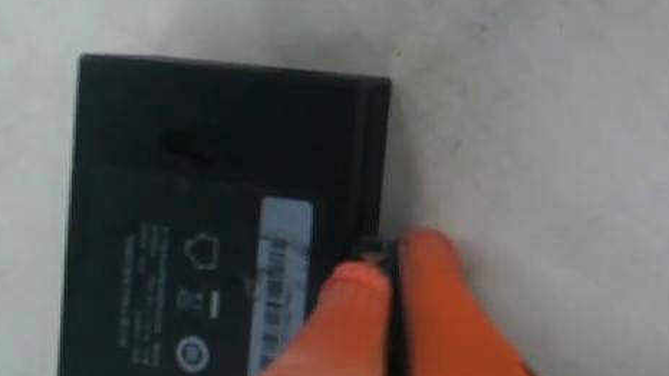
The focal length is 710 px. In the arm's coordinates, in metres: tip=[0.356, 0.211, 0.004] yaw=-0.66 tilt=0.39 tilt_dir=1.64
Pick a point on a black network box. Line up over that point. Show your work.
Black network box: at (161, 172)
Spot straight below the gripper: (421, 255)
Error right in the picture ≈ -0.035 m
Error up in the picture ≈ 0.019 m
Picture right, in the arm's axes = (cos(yaw), sin(yaw)) = (cos(-0.66), sin(-0.66)) = (0.790, -0.613)
Picture up, in the arm's axes = (-sin(yaw), cos(yaw)) = (0.613, 0.790)
Move = error right × picture right + error up × picture up = -0.035 × (0.790, -0.613) + 0.019 × (0.613, 0.790) = (-0.016, 0.036) m
Goal = tip + move = (0.356, 0.211) + (-0.016, 0.036) = (0.340, 0.247) m
Distance to move = √((-0.016)² + 0.036²) = 0.039 m
Already lined up (within 0.02 m)? 0.039 ≥ 0.02, so no
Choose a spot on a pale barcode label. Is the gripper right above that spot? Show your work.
Pale barcode label: at (286, 273)
Spot straight below the gripper: (421, 255)
Error right in the picture ≈ -0.014 m
Error up in the picture ≈ 0.006 m, ignoring height (the point only appears below the landing spot because of the viewpoint)
Picture right, in the arm's axes = (cos(yaw), sin(yaw)) = (cos(-0.66), sin(-0.66)) = (0.790, -0.613)
Picture up, in the arm's axes = (-sin(yaw), cos(yaw)) = (0.613, 0.790)
Move = error right × picture right + error up × picture up = -0.014 × (0.790, -0.613) + 0.006 × (0.613, 0.790) = (-0.007, 0.013) m
Goal = tip + move = (0.356, 0.211) + (-0.007, 0.013) = (0.349, 0.224) m
Distance to move = √((-0.007)² + 0.013²) = 0.015 m
Lined up (within 0.02 m)? 0.015 < 0.02, so yes
